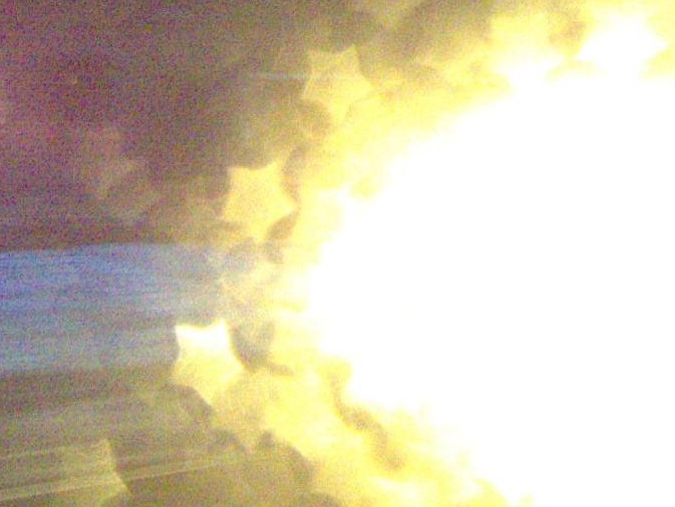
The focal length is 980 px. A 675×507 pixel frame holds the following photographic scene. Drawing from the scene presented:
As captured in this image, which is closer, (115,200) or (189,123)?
(115,200)

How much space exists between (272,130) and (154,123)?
193 cm

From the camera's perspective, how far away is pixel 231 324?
8207 millimetres

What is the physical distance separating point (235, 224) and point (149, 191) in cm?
138

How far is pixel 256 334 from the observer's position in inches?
310

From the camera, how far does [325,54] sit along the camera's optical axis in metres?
16.2

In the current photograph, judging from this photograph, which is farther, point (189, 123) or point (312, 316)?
point (189, 123)

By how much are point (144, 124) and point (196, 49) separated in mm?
1389

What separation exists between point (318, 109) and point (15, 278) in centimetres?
802

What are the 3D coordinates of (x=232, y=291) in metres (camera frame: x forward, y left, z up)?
(9.56, 1.04, -0.36)

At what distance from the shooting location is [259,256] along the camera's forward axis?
38.0ft

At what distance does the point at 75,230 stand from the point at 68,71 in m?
2.17

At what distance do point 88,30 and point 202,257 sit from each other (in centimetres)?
398

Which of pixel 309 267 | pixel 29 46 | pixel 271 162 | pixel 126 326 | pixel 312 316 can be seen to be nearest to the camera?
pixel 126 326

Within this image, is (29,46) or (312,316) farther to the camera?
(29,46)

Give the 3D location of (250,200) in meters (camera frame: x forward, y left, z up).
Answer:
(15.48, 1.39, 0.81)

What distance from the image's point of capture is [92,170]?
44.9 feet

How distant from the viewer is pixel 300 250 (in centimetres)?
1233

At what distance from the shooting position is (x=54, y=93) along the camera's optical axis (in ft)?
43.1

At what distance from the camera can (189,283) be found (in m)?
9.75

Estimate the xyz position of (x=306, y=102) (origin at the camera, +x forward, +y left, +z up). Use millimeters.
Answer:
(16345, 550, 2417)

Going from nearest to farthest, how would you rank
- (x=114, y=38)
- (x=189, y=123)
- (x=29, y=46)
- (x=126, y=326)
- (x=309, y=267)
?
(x=126, y=326), (x=309, y=267), (x=29, y=46), (x=114, y=38), (x=189, y=123)

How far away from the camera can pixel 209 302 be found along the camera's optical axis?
888 centimetres
